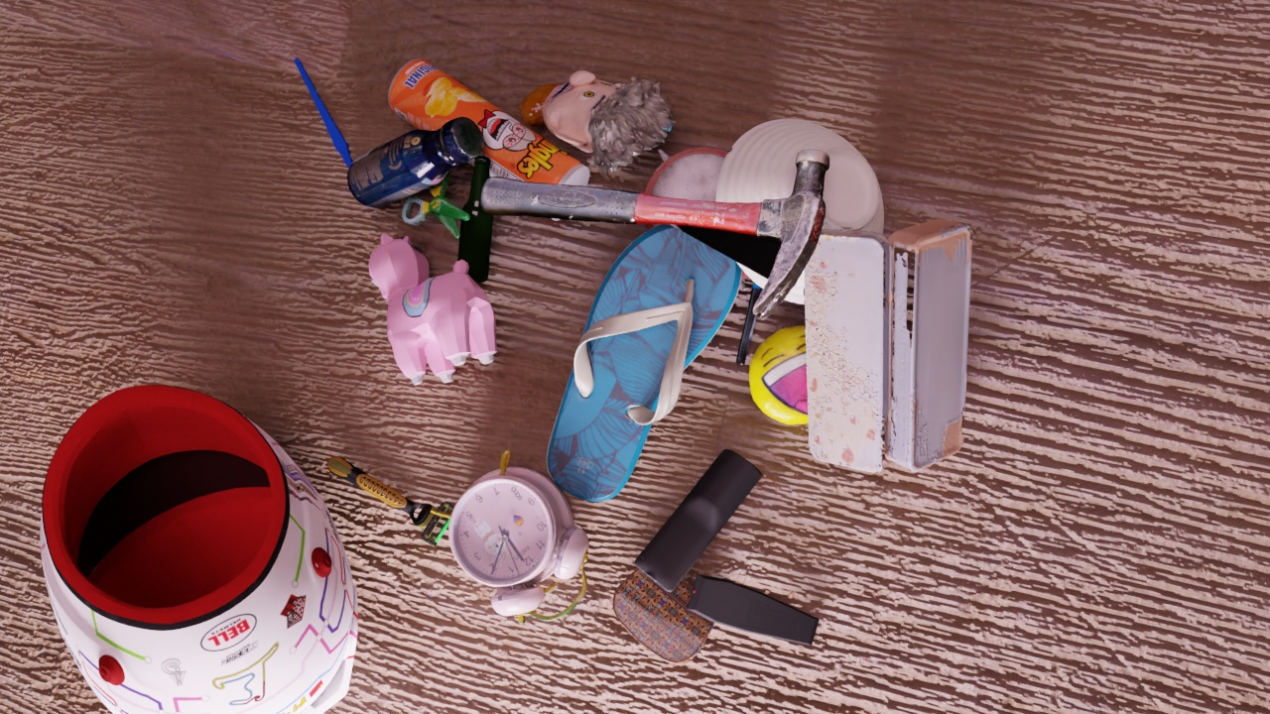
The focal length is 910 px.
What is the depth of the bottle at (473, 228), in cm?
89.8
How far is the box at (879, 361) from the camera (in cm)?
79.5
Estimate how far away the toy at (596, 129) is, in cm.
88.5
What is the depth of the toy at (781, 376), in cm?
85.1
